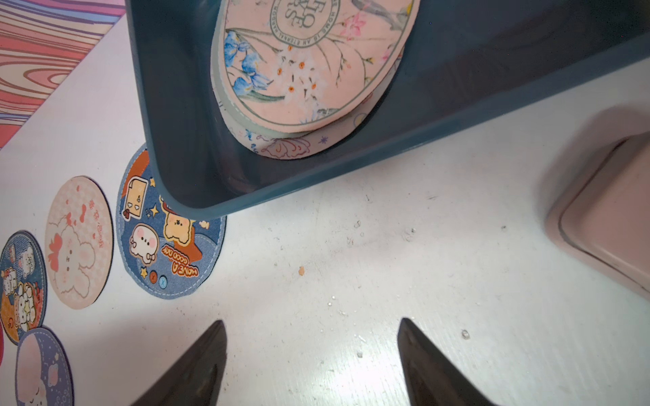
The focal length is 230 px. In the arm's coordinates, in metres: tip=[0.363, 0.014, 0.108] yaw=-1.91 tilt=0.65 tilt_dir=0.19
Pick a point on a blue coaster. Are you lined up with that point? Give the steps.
Blue coaster: pixel (170, 247)
Where the gripper would land if it went straight down: (357, 280)
Gap right in the picture: about -0.212 m
Gap up in the picture: about 0.015 m
Picture right, in the arm's axes = (cos(yaw), sin(yaw)) = (cos(-1.91), sin(-1.91)) = (-0.333, -0.943)
Picture up, in the arm's axes = (-sin(yaw), cos(yaw)) = (0.943, -0.333)
Move = gap right * picture right + gap up * picture up = -0.212 * (-0.333, -0.943) + 0.015 * (0.943, -0.333) = (0.085, 0.195) m
Goal = tip + move = (0.363, 0.014) + (0.085, 0.195) = (0.448, 0.209) m
Length of the move = sqrt(0.085^2 + 0.195^2) = 0.213 m
Lined up (within 0.02 m)? 0.213 >= 0.02, so no
